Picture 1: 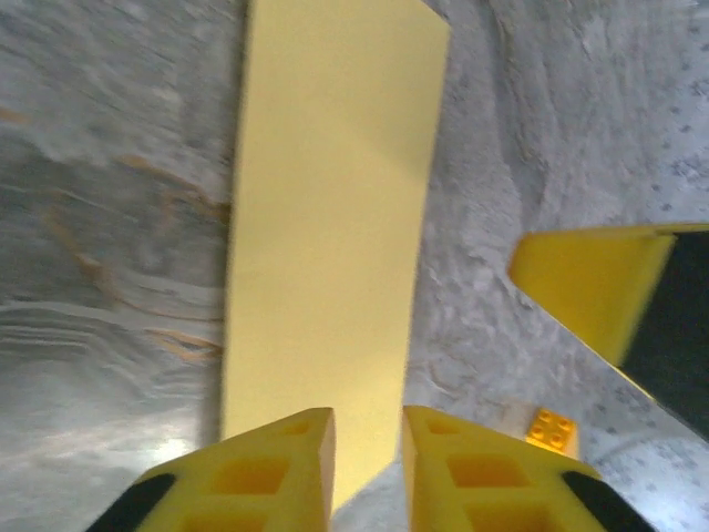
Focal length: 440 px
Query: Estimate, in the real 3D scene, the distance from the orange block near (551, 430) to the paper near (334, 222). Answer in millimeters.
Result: 317
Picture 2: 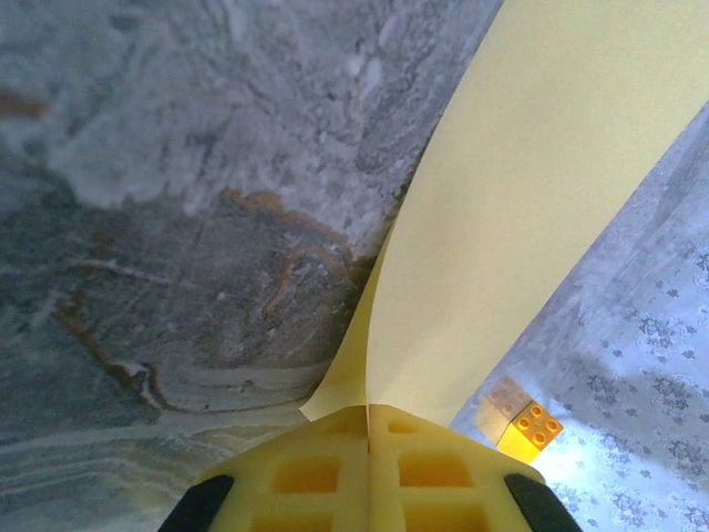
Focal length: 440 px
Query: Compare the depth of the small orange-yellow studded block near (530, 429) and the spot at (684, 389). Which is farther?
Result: spot at (684, 389)
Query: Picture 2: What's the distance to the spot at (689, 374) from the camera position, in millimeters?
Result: 584
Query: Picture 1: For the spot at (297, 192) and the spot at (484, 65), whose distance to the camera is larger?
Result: spot at (484, 65)
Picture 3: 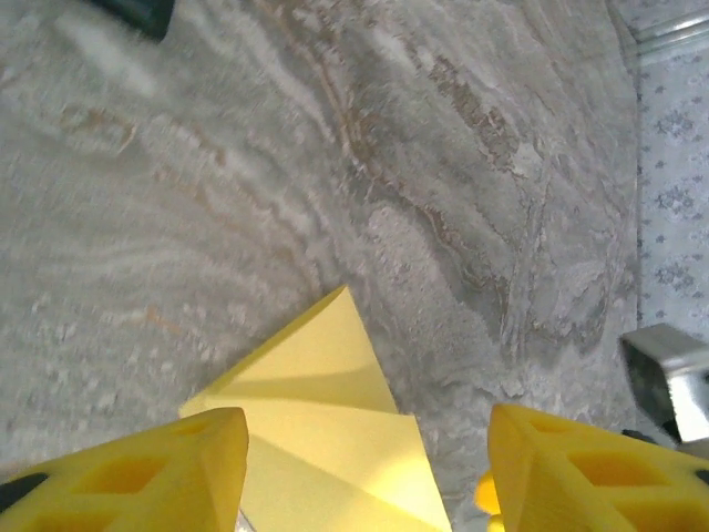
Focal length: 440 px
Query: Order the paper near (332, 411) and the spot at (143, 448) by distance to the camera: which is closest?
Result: spot at (143, 448)
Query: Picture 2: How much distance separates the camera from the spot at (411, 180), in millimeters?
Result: 63
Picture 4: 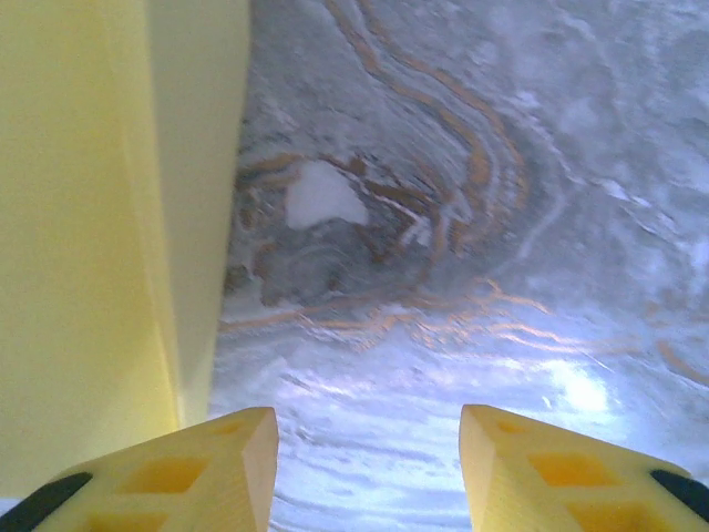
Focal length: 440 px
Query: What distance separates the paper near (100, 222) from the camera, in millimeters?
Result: 113
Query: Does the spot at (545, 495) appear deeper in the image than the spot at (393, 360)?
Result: no
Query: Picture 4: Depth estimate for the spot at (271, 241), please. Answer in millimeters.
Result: 119
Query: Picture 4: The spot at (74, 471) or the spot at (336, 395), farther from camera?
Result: spot at (336, 395)
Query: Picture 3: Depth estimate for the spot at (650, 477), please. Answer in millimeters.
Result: 63
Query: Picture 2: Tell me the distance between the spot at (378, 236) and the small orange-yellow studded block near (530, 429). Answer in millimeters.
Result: 356
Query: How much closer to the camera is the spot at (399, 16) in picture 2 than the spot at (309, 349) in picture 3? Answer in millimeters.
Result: 157
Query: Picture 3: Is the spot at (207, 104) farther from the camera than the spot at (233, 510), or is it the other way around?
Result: spot at (207, 104)
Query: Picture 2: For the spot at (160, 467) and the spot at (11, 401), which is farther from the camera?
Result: spot at (160, 467)
